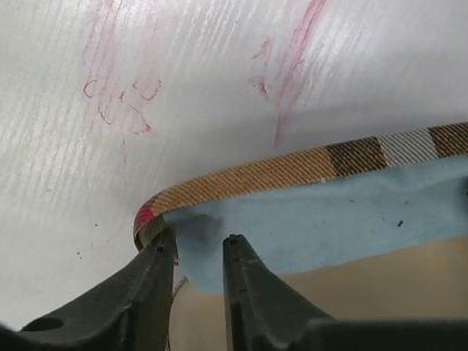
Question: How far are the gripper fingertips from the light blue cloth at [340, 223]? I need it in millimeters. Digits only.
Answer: 63

